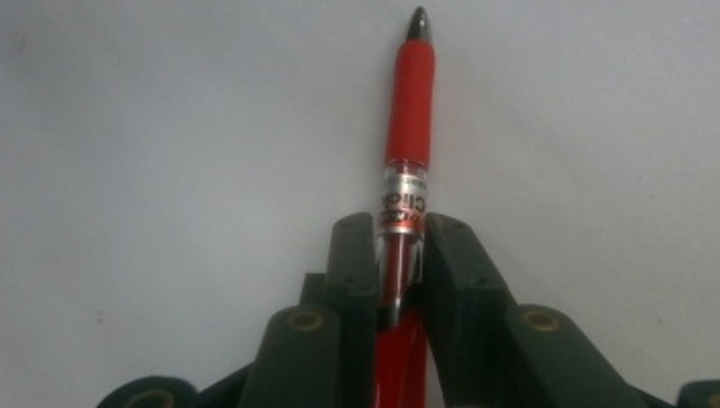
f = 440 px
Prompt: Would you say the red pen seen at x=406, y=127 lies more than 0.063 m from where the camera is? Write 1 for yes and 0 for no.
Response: 1

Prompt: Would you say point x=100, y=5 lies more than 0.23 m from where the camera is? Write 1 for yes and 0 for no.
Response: 0

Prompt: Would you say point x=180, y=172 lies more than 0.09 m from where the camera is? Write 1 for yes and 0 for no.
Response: 1

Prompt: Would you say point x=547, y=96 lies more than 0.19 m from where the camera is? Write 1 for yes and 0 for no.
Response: 0

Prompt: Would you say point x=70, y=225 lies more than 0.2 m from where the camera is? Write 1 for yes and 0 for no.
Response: 0

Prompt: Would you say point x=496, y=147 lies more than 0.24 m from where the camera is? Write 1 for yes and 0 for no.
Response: 0

